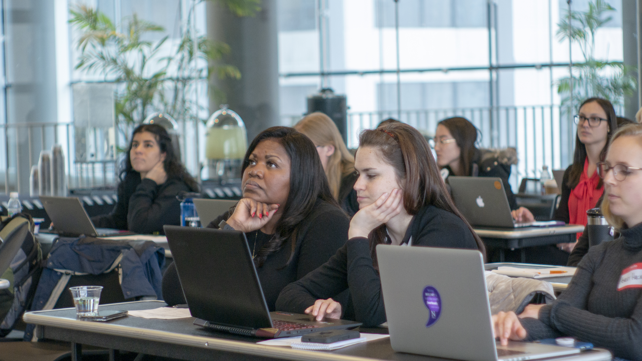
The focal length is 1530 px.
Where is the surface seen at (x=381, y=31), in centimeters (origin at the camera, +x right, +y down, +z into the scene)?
(72, -180, 1837)

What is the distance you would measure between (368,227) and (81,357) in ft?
3.68

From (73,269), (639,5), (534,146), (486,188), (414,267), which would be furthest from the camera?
(534,146)

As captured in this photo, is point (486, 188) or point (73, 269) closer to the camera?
point (73, 269)

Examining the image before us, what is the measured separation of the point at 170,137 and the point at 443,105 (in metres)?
8.89

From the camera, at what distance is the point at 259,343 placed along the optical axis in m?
3.34

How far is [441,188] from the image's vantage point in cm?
425

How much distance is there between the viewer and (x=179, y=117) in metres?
15.7

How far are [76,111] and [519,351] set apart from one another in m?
9.73

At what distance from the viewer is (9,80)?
1923cm

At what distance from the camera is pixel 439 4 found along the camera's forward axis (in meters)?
17.9

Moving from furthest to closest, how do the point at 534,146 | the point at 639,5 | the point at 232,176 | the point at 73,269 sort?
the point at 534,146 > the point at 232,176 > the point at 639,5 > the point at 73,269

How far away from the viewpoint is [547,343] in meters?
3.27

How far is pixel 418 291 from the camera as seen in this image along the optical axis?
3055 mm

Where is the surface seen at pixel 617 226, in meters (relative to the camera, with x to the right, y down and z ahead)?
(0.75, 0.12, 3.85)

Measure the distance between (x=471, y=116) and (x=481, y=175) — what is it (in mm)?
8478

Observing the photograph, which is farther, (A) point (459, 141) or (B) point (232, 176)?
(B) point (232, 176)

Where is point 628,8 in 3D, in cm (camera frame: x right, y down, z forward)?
(292, -163, 1446)

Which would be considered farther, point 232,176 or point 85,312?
point 232,176

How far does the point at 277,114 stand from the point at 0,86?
4742 millimetres

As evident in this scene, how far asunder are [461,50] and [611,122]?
9472mm

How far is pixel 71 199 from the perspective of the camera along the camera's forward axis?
7.92m

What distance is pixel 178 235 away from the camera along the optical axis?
367cm
